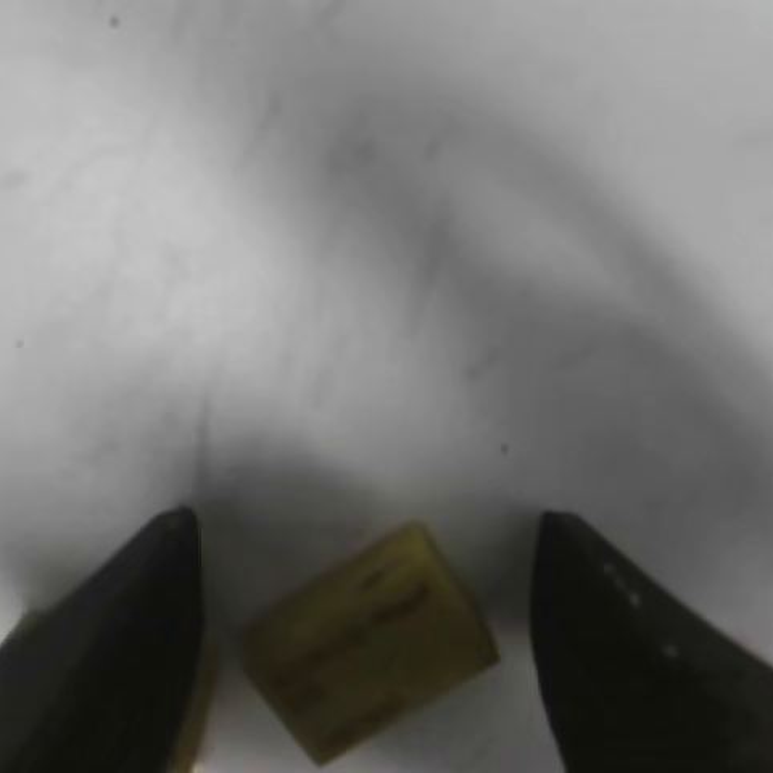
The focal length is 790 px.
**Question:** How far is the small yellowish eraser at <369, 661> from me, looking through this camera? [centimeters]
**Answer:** That's 11.6 cm.

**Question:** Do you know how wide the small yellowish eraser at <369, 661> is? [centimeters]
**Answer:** Roughly 2.4 cm.

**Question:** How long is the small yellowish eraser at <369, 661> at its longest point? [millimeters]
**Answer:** 34 mm end to end.

